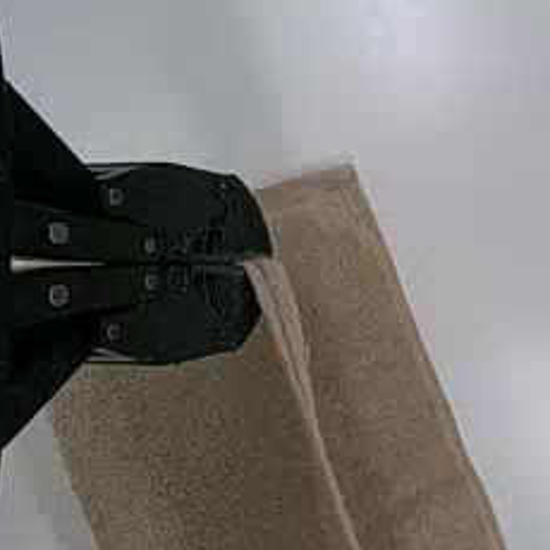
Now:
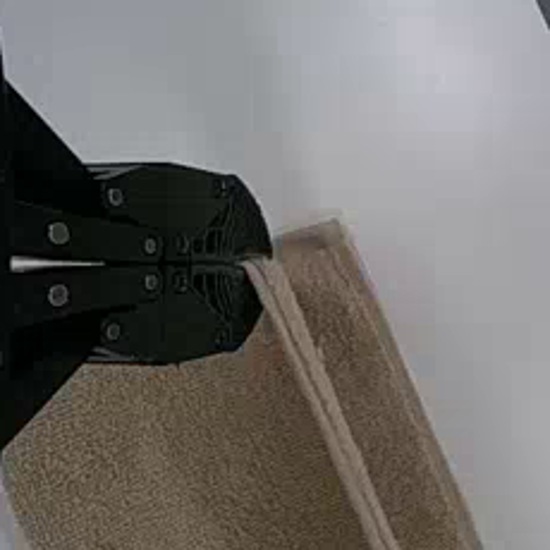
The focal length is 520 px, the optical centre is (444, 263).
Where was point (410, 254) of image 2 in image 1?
[433, 179]
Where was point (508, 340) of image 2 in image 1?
[506, 257]
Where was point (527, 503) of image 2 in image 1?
[515, 387]
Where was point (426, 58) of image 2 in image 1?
[450, 12]
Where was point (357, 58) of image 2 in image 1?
[394, 6]
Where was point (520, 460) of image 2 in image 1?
[511, 353]
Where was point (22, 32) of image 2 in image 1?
out of view
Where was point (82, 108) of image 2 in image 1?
[168, 25]
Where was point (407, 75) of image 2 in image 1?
[434, 25]
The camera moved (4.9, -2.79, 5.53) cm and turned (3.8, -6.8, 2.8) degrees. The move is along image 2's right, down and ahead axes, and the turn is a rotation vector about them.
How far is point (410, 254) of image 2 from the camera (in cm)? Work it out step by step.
In image 1: (433, 179)
Lens distortion: small
With the camera's turn undone = (433, 179) rotated by (-3.8, 6.8, -2.8) degrees = (491, 213)
Parallax in x = 491 - 410 = 81 px
Pixels from centre = 491 - 444 = 47 px
Depth = (focal length * move right - pixels from centre * move ahead) / parallax = (520 * 4.9 - 47 * 5.53) / 81 = (2548 - 259.91) / 81 = 2288.09 / 81 = 28.2 cm
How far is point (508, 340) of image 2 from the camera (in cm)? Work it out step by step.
In image 1: (506, 257)
Lens distortion: small
With the camera's turn undone = (506, 257) rotated by (-3.8, 6.8, -2.8) degrees = (570, 287)
Parallax in x = 570 - 508 = 62 px
Pixels from centre = 570 - 444 = 126 px
Depth = (focal length * move right - pixels from centre * move ahead) / parallax = (520 * 4.9 - 126 * 5.53) / 62 = (2548 - 696.78) / 62 = 1851.22 / 62 = 29.9 cm
